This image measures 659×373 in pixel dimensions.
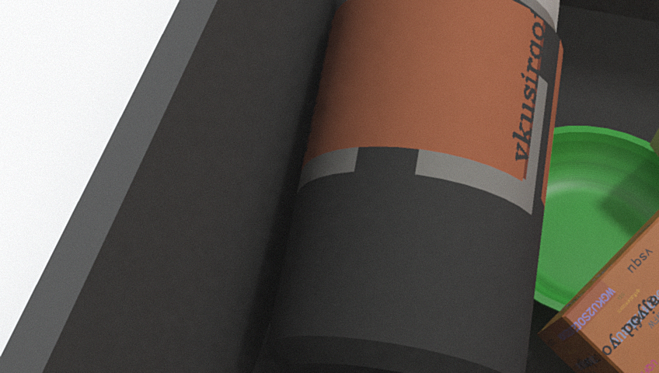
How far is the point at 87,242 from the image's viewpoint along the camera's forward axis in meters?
0.19

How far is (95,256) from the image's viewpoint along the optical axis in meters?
0.19

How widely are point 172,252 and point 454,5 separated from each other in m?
0.13

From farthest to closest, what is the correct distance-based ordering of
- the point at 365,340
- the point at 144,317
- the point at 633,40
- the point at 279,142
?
the point at 633,40 → the point at 279,142 → the point at 365,340 → the point at 144,317

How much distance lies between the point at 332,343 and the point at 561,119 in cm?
18.2

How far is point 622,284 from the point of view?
0.31 meters

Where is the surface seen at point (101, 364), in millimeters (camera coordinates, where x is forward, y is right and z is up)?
(204, -42, -33)

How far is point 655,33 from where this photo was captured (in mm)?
466

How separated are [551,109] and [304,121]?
0.08 meters

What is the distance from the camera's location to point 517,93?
320 mm

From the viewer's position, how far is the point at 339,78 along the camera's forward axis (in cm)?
33.0

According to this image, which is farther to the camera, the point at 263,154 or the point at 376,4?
the point at 376,4

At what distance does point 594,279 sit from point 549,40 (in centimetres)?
7.4

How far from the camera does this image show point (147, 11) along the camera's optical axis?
0.47 meters

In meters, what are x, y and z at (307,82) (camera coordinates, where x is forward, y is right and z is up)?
(0.352, -0.007, 0.033)

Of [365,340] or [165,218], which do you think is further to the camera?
[365,340]

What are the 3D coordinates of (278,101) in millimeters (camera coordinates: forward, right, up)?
(313, -15, 24)

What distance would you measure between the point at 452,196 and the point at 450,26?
5.2 centimetres

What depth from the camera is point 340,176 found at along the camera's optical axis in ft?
1.03

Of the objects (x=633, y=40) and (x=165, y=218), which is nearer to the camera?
(x=165, y=218)

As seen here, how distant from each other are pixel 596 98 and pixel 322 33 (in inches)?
5.42

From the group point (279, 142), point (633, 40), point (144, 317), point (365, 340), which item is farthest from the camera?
point (633, 40)

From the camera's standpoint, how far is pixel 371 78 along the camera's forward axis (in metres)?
0.32
